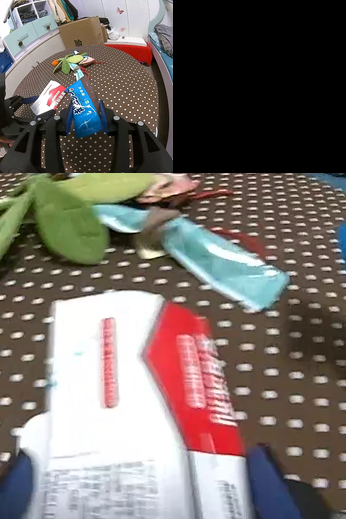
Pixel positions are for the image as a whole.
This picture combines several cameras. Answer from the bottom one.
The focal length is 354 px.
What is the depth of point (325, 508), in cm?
7.4
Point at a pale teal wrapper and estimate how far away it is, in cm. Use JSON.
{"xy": [222, 259], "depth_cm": 17.7}
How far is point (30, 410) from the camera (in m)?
0.140
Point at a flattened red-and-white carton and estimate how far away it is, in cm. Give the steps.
Pixel: (136, 420)
Endpoints: (18, 447), (238, 428)
Apparent size = sqrt((238 - 18)**2 + (447 - 428)**2) = 221 px
Real size ~ 7.6 cm
Depth = focal length * real size / apparent size = 354 * 7.6 / 221 = 12.2 cm
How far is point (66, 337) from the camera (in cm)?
13.6
